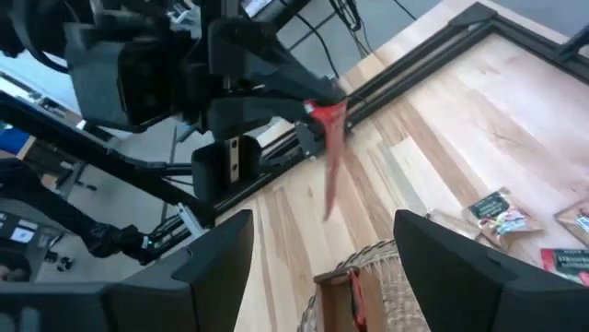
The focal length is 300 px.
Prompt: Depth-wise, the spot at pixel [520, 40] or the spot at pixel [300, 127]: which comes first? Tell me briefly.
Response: The spot at pixel [520, 40] is closer.

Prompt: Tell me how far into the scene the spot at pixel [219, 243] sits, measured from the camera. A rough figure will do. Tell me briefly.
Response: 78 mm or so.

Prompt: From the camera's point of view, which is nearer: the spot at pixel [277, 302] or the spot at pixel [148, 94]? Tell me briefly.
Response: Pretty sure it's the spot at pixel [148, 94].

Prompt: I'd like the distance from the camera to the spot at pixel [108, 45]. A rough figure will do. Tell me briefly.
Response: About 153 mm.

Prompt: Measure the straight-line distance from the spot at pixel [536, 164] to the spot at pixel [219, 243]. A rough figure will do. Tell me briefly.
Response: I'd say 470 mm.

